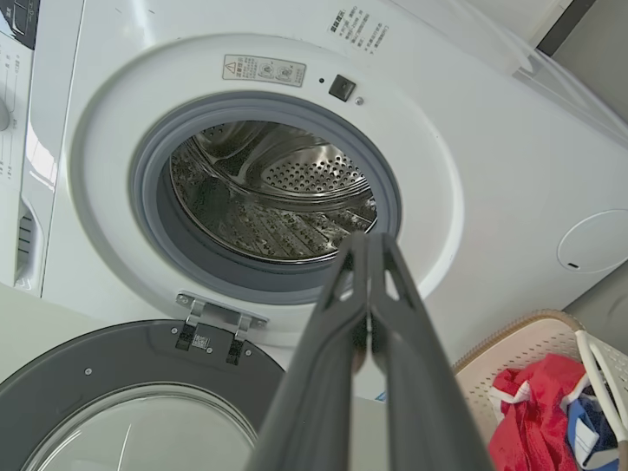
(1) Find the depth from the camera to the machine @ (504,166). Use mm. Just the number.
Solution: 457
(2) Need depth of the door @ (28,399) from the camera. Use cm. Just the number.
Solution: 54
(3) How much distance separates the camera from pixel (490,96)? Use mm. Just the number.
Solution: 406
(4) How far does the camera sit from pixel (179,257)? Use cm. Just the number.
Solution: 63
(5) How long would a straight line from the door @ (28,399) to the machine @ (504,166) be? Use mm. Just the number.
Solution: 618
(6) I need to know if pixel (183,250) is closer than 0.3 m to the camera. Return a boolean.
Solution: false
